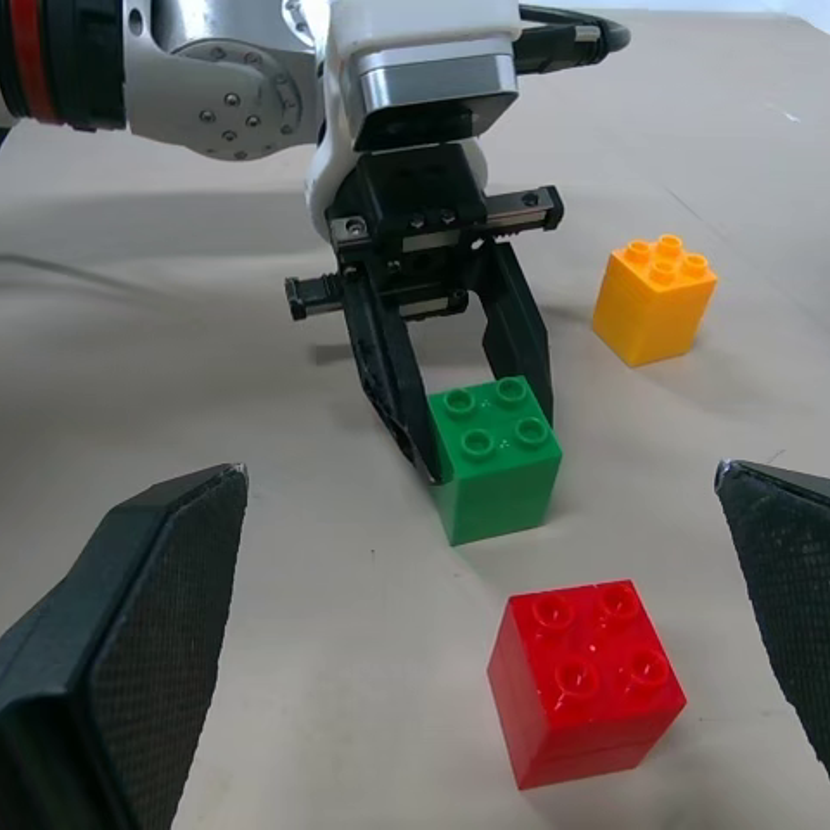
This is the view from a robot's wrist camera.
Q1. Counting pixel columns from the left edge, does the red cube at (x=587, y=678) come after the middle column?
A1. yes

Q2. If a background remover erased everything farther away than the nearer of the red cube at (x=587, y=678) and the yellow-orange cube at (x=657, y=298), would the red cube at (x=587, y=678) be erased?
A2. no

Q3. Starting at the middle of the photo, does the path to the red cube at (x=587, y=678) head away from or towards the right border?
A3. towards

